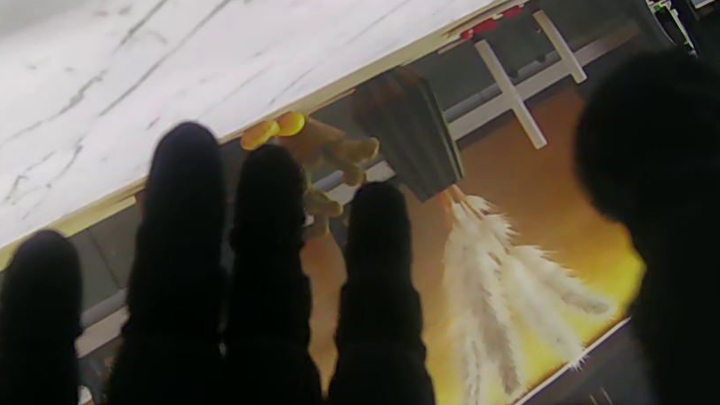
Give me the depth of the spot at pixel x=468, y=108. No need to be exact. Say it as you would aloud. Seven hundred sixty-four millimetres
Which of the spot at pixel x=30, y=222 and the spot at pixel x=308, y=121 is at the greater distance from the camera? The spot at pixel x=308, y=121
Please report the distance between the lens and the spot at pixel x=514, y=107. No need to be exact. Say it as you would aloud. Seven hundred eighty-seven millimetres
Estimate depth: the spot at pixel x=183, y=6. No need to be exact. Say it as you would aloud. One hundred fifty-two millimetres
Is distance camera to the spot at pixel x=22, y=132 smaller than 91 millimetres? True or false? False
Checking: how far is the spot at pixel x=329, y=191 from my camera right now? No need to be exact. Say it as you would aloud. Six hundred seventy-nine millimetres
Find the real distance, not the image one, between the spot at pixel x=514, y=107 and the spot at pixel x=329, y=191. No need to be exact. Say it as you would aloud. Three hundred twenty-two millimetres
